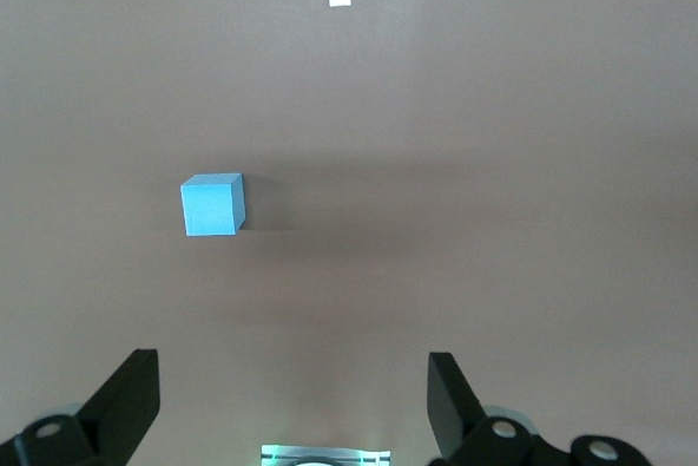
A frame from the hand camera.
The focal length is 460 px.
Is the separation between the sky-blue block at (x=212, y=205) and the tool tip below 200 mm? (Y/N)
N
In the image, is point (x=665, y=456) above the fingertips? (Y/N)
N
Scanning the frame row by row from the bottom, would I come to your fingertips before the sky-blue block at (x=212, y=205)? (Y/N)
Y
